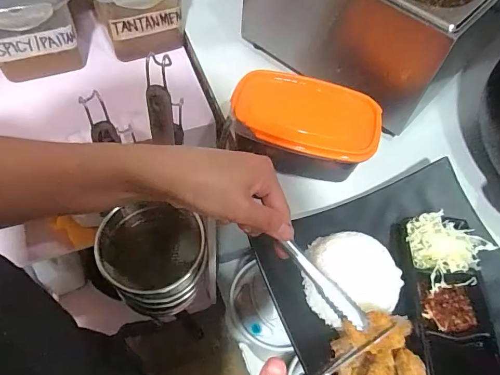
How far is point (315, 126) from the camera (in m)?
0.421
